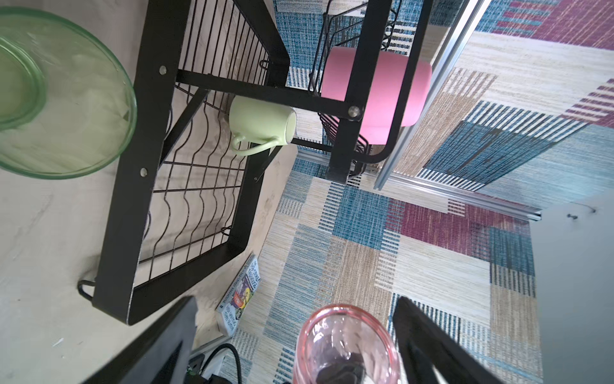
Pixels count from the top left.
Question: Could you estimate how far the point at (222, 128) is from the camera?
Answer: 39 cm or so.

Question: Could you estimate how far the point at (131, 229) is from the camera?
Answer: 22 cm or so.

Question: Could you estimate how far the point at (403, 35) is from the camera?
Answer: 47 cm or so.

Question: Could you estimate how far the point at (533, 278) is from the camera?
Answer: 73 cm or so.

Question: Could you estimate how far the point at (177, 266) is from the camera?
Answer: 37 cm or so.

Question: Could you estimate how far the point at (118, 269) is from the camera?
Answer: 22 cm or so.

